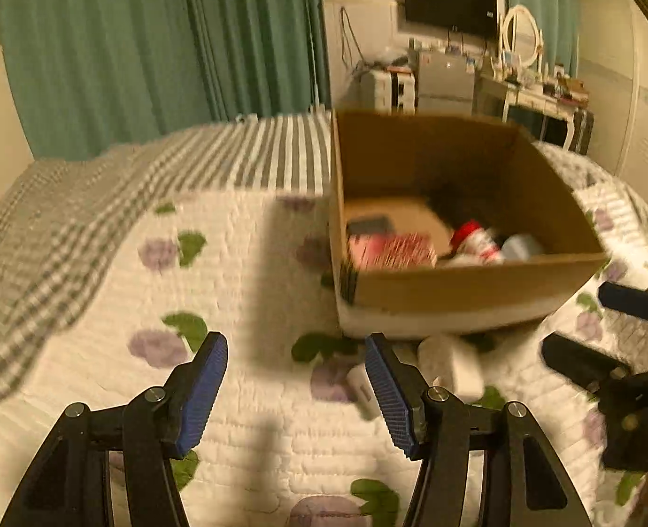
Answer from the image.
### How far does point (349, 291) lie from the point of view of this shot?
15.6 centimetres

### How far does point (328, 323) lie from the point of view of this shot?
23.0 centimetres

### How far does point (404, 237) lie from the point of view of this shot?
22.4 centimetres

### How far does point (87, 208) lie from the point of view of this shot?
27.2 centimetres

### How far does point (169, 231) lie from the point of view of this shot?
27.5 centimetres

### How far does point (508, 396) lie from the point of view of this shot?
18.7 centimetres

